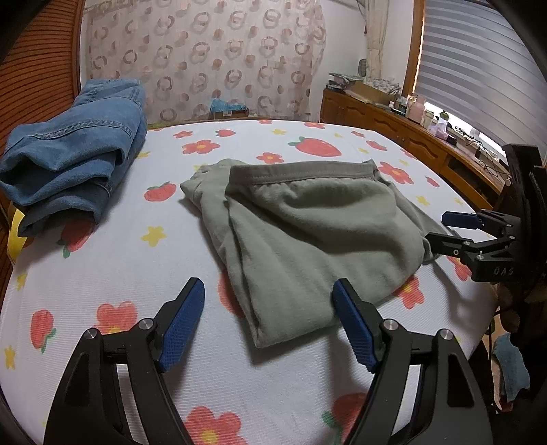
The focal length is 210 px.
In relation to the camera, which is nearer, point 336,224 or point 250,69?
point 336,224

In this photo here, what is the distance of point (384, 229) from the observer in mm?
122

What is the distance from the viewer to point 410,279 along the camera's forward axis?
0.137 metres

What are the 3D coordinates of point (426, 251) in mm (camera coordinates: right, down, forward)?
(133, 17, 142)

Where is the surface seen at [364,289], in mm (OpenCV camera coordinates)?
(56, 34, 112)

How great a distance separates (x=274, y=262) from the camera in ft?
0.362

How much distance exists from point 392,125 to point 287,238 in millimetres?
1574

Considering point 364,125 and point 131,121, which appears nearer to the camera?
point 131,121

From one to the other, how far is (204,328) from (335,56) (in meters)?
2.368

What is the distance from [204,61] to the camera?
4.247ft

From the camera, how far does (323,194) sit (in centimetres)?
13.3

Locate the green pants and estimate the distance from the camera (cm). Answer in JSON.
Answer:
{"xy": [308, 233], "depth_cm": 12.7}

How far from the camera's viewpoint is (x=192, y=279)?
108mm

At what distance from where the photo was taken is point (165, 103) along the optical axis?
1432 millimetres

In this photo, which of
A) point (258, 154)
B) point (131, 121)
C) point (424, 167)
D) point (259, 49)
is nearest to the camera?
point (131, 121)

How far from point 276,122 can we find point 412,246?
1.122 ft

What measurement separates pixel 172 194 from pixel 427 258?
0.777 ft

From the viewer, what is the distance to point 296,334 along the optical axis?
0.093m
